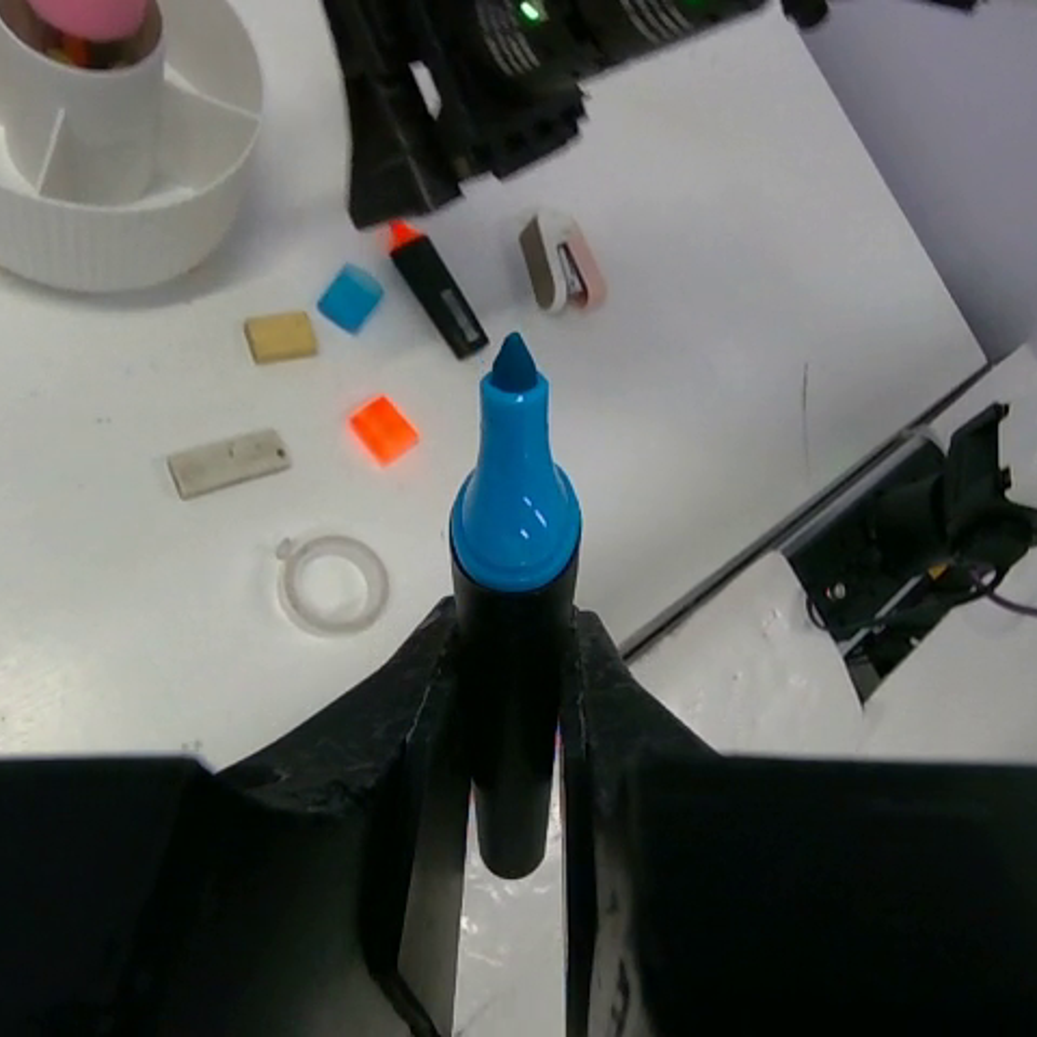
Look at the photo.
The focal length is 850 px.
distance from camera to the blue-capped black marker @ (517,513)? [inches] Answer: Approximately 4.1 inches.
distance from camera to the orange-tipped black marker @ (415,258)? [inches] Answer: Approximately 19.3 inches.
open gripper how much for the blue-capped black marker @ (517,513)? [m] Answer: Approximately 0.016 meters.
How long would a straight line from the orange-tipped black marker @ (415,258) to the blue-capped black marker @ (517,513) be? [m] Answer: Approximately 0.423 meters.
